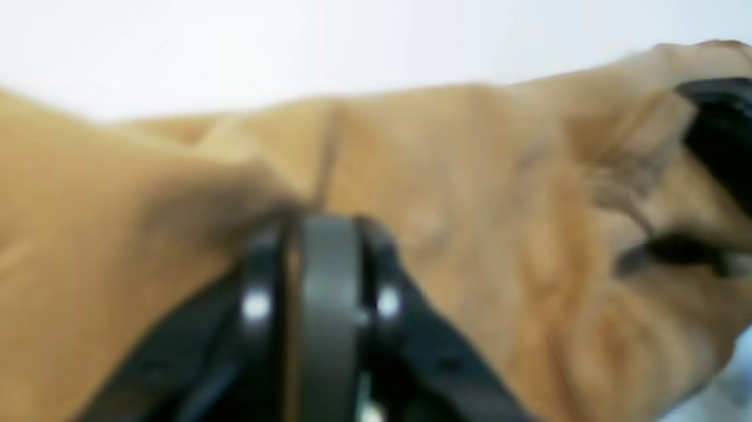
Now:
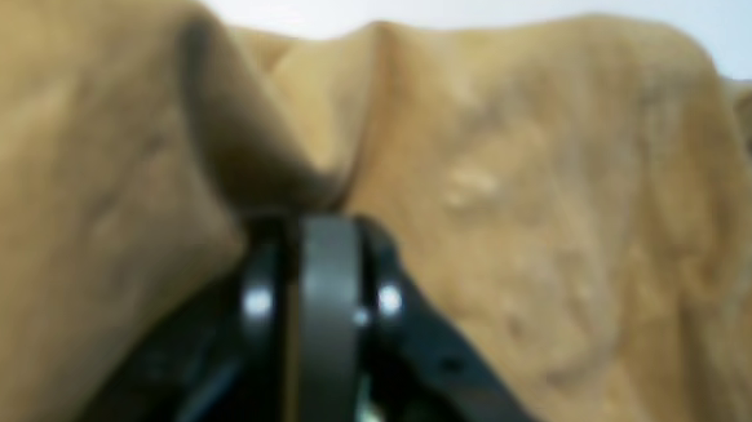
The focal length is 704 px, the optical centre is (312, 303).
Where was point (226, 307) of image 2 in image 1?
on the gripper
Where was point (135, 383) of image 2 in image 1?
on the gripper
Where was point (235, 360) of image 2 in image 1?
on the gripper
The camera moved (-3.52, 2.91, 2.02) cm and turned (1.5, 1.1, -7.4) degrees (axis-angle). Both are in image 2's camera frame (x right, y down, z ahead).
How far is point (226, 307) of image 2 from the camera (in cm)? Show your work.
Same point in image 1: it moves with the camera, so can't triangulate
Depth: about 10.1 cm
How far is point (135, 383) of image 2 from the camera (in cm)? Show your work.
Same point in image 1: it moves with the camera, so can't triangulate
Depth: about 8.5 cm
